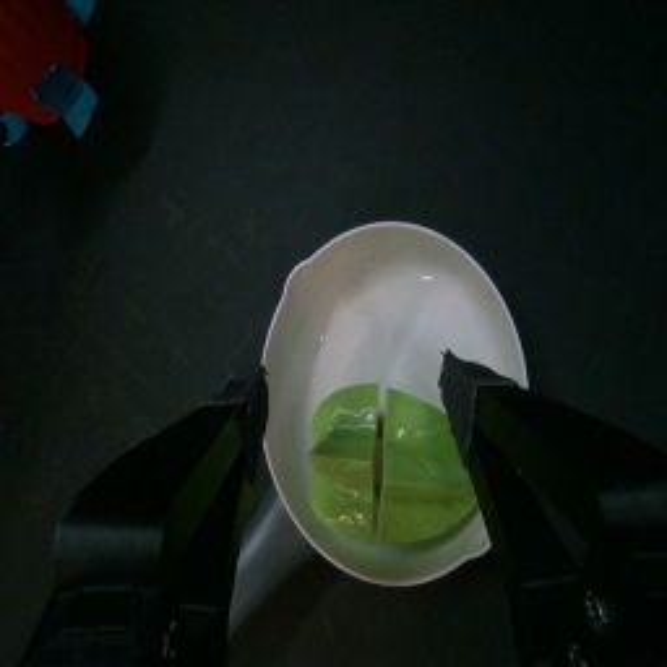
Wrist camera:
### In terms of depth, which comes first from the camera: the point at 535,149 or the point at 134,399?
point at 535,149

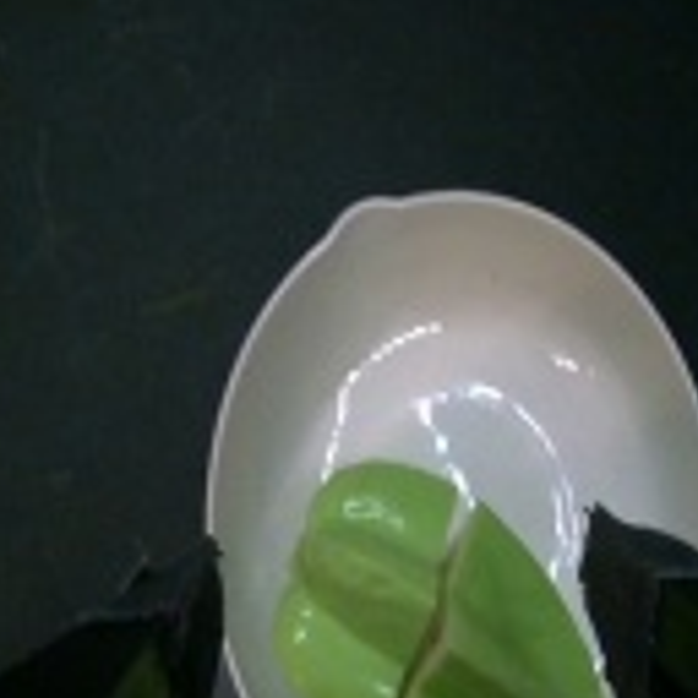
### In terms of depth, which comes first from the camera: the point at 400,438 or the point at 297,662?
point at 297,662

